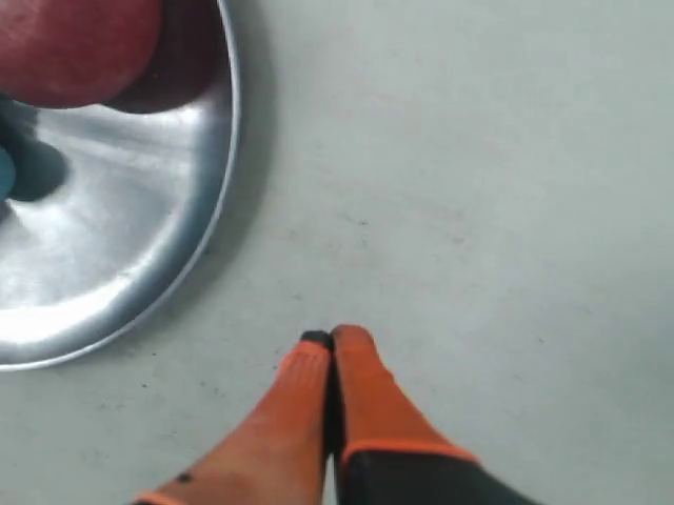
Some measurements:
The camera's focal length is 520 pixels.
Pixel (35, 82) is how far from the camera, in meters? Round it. ~0.18 meters
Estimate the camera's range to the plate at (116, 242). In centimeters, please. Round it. ~24 centimeters
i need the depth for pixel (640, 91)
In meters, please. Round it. ~0.21 meters
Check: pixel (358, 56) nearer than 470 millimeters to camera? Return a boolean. true
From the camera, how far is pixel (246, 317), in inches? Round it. ~10 inches
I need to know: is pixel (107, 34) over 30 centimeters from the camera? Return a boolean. false
